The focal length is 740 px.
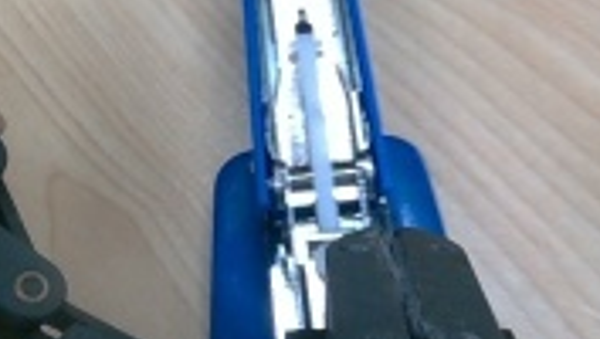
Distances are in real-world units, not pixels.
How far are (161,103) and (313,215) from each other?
8.3cm

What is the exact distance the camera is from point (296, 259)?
4.89 inches

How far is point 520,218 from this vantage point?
169 millimetres

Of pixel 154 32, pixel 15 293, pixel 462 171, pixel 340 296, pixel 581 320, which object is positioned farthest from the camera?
pixel 154 32

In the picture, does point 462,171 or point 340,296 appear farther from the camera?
point 462,171

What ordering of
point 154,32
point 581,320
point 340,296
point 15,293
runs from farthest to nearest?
point 154,32 → point 581,320 → point 15,293 → point 340,296

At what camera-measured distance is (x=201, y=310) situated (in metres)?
0.16

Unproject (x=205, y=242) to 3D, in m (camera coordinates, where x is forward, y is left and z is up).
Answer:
(0.170, 0.022, -0.017)

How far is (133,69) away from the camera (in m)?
0.20

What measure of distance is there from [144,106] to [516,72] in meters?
0.10

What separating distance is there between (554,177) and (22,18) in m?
0.15

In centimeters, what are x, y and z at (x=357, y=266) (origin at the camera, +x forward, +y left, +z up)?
(8.8, -0.7, -1.2)

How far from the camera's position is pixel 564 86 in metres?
0.19

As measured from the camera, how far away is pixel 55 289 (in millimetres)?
108

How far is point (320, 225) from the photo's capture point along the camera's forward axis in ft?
0.40

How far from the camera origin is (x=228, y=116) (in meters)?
0.19

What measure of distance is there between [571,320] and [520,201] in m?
0.03

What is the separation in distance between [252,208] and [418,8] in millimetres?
85

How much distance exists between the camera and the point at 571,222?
167mm

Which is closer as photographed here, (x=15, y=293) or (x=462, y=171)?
(x=15, y=293)

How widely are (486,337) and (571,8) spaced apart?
6.22 inches

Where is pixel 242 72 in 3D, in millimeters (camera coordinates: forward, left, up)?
(201, 15, 25)

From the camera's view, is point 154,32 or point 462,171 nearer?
point 462,171
